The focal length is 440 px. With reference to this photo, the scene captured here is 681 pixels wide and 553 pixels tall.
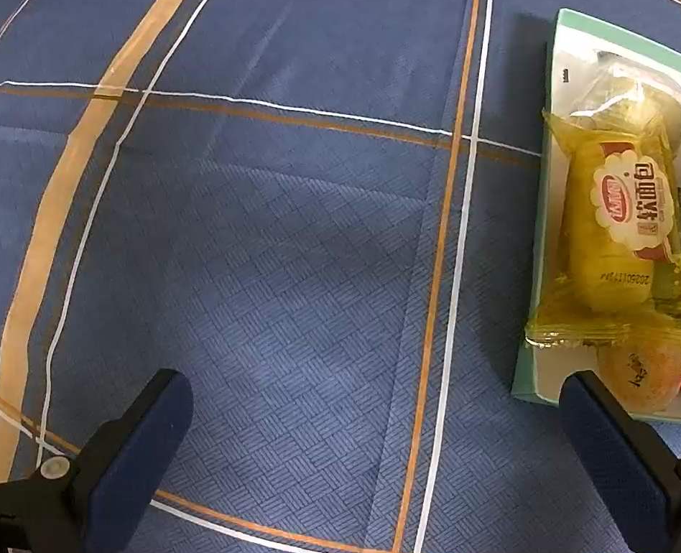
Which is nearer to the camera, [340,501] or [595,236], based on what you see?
[595,236]

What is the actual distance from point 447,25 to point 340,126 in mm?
106

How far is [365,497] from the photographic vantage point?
17.8 cm

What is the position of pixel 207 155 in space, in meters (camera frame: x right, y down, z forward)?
(-0.073, -0.065, 0.226)

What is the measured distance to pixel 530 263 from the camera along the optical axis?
201mm

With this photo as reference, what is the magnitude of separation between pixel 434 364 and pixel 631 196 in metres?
0.111

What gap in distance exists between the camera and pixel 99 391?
19.5cm

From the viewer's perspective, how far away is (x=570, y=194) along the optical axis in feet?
0.513

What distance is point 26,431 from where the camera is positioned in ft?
0.624

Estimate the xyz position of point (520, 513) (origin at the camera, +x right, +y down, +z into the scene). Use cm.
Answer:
(8.0, 11.1, 17.0)

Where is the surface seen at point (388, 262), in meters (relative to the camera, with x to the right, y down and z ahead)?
(0.022, -0.006, 0.205)

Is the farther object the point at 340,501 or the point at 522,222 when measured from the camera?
the point at 522,222

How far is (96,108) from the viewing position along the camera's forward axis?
242 mm

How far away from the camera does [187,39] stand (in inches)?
9.93

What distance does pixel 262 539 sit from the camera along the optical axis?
0.174m

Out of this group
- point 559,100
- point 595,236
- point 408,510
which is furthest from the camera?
point 559,100

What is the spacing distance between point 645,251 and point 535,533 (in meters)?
0.137

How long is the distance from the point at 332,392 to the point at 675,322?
148mm

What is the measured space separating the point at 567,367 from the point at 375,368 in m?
0.083

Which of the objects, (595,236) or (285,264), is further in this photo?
(285,264)

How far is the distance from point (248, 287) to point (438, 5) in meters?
0.219

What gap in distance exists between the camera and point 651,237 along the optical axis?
0.436 feet

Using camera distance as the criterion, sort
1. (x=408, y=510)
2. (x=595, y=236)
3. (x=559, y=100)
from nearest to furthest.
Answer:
1. (x=595, y=236)
2. (x=408, y=510)
3. (x=559, y=100)
